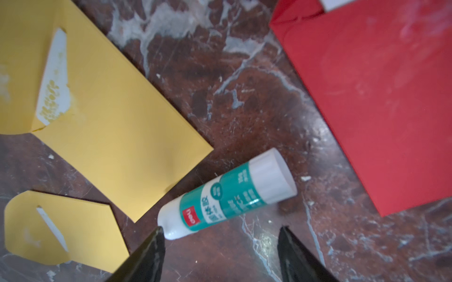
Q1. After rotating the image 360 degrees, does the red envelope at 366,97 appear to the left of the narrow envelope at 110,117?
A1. no

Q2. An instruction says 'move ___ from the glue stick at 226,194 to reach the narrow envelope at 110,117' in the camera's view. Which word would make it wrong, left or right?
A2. right

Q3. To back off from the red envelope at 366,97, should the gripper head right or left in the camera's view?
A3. left

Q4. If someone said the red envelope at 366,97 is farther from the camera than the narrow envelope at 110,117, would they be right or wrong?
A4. wrong

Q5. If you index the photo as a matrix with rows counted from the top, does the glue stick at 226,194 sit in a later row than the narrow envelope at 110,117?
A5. yes

